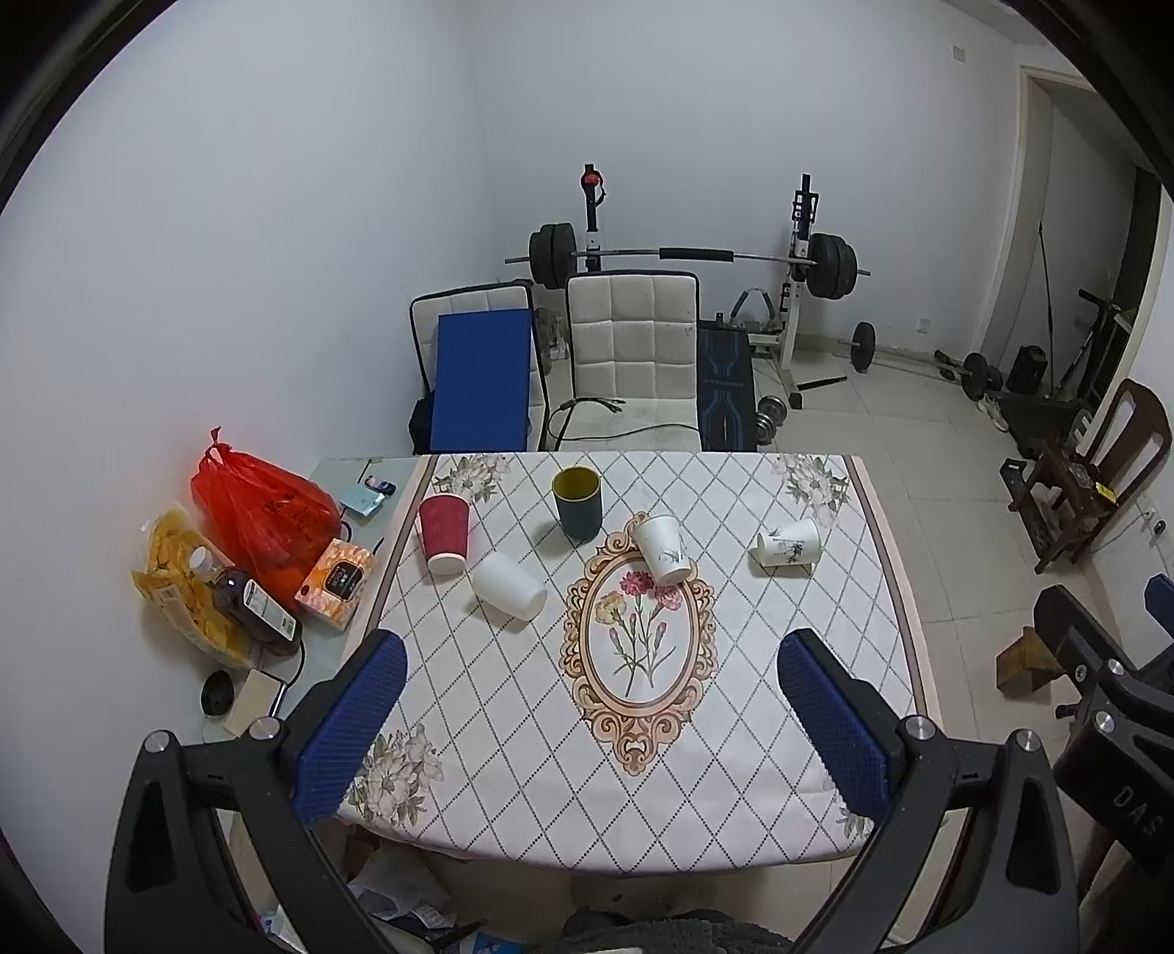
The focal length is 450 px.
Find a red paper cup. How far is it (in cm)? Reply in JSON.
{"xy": [445, 533], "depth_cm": 70.3}
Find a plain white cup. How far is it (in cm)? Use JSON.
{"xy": [508, 585], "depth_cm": 63.1}
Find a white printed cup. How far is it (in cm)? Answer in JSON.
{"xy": [662, 549], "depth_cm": 65.6}
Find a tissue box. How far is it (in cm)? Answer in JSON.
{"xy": [336, 584], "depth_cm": 66.2}
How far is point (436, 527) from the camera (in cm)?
70.8
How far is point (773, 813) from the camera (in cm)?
43.4
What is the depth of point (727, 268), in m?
2.151
